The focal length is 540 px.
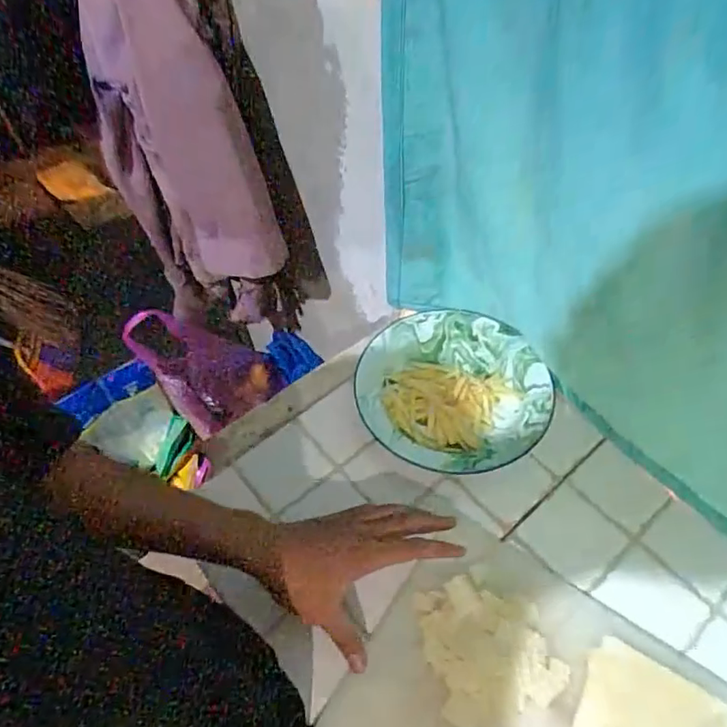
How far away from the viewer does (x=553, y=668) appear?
45.1cm

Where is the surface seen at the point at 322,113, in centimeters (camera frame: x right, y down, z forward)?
(-4.5, -27.3, 59.3)

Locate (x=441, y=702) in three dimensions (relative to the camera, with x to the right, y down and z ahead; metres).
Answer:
(0.063, 0.275, 0.441)

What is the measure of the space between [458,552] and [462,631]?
0.068 m

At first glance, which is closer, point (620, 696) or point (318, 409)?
point (620, 696)

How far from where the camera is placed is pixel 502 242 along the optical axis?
0.601m

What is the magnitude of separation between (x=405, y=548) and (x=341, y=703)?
5.27 inches

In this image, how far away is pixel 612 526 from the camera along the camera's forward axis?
0.533 metres

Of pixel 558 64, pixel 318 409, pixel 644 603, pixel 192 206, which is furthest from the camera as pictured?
pixel 192 206

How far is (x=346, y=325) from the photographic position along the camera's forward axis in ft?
2.887

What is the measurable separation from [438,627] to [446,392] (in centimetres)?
24.3

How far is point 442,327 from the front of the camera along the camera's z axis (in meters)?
0.658

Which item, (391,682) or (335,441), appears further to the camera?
(335,441)

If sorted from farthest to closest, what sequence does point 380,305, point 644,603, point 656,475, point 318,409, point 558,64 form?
point 380,305, point 318,409, point 656,475, point 644,603, point 558,64

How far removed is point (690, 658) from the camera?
456 millimetres

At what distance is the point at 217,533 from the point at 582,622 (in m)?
0.324

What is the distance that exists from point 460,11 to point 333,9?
32.1cm

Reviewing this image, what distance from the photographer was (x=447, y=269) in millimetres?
675

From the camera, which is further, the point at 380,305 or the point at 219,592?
the point at 380,305

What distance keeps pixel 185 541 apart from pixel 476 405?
32.8 cm

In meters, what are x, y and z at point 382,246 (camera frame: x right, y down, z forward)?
(0.026, -0.155, 0.721)

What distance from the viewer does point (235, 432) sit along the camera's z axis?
2.081 ft

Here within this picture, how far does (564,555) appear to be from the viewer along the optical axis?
51.5 centimetres
